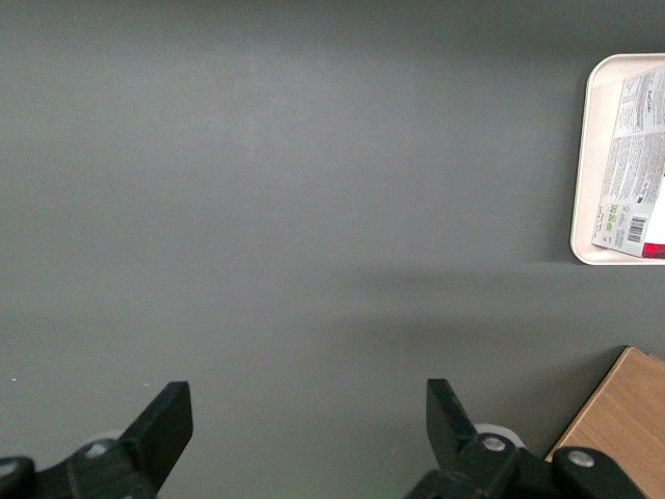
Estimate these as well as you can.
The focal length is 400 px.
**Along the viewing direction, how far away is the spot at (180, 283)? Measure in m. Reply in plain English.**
The spot at (180, 283) lies at roughly 0.575 metres from the camera.

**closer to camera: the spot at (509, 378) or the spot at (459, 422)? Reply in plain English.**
The nearer to the camera, of the spot at (509, 378) and the spot at (459, 422), is the spot at (459, 422).

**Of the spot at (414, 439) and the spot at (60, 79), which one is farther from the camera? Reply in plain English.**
In this photo, of the spot at (60, 79) and the spot at (414, 439), the more distant one is the spot at (414, 439).

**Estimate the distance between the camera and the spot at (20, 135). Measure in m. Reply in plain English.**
The camera sees the spot at (20, 135) at a depth of 0.540 metres.

